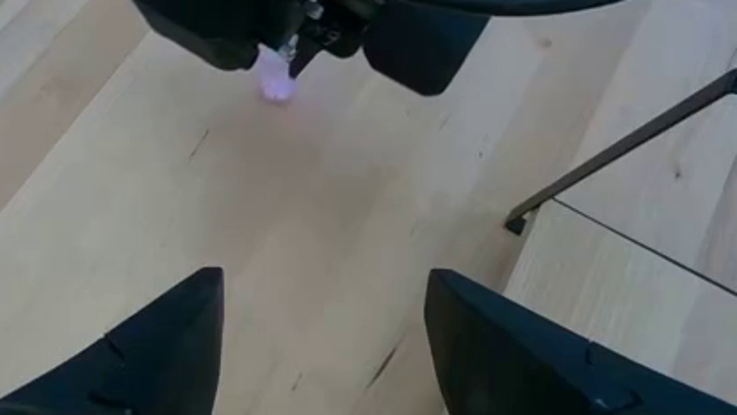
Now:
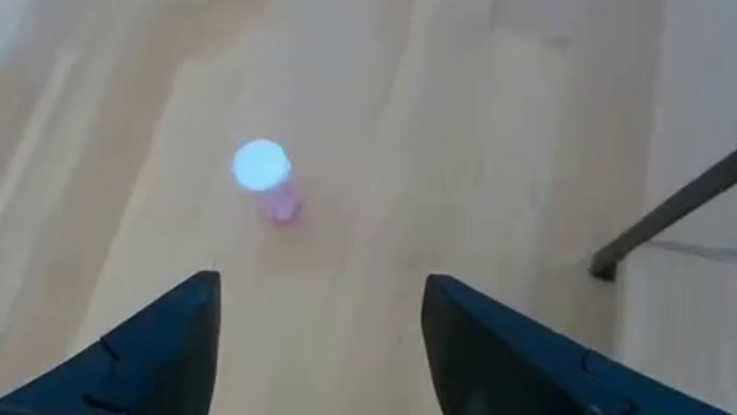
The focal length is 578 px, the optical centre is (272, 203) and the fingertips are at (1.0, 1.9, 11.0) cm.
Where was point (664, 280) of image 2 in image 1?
[556, 239]
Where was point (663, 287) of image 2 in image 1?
[553, 244]
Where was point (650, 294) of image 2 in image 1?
[543, 244]
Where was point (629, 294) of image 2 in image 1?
[529, 240]
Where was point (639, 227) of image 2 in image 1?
[551, 187]
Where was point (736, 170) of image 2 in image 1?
[631, 143]
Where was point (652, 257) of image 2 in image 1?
[553, 218]
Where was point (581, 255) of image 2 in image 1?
[502, 208]
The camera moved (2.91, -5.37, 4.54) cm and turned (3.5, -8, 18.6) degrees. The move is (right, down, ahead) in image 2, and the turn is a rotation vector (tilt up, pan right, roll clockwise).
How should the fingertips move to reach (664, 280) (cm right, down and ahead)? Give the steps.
In image 1: (556, 239)
Lens distortion: small
Without the rotation = (556, 239) rotated by (-3.5, 8, -18.6) degrees = (665, 164)
Parallax in y = 164 - 280 = -116 px
Pixels from centre = 164 - 203 = -39 px
Depth = (focal length * move down - pixels from centre * move ahead) / parallax = (578 * (-5.37) - (-39) * 4.54) / (-116) = (-3103.86 - (-177.06)) / (-116) = -2926.8 / (-116) = 25.2 cm
Right of the camera: about 17.3 cm
Down from the camera: about 3.4 cm
From the fingertips = (right, down, depth) - fingertips = (17.3, 3.4, 25.2) - (1.0, 1.9, 11.0) = (16.3, 1.5, 14.2) cm
Would the fingertips close on that exact spot? no
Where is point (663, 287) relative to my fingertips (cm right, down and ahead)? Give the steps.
In image 1: (553, 244)
Lens distortion: small
Without the rotation = (553, 244) rotated by (-3.5, 8, -18.6) degrees = (664, 170)
Parallax in y = 170 - 287 = -117 px
Pixels from centre = 170 - 203 = -33 px
Depth = (focal length * move down - pixels from centre * move ahead) / parallax = (578 * (-5.37) - (-33) * 4.54) / (-117) = (-3103.86 - (-149.82)) / (-117) = -2954.04 / (-117) = 25.2 cm
Right of the camera: about 17.3 cm
Down from the camera: about 3.7 cm
From the fingertips = (right, down, depth) - fingertips = (17.3, 3.7, 25.2) - (1.0, 1.9, 11.0) = (16.3, 1.8, 14.2) cm
Would the fingertips close on that exact spot? no
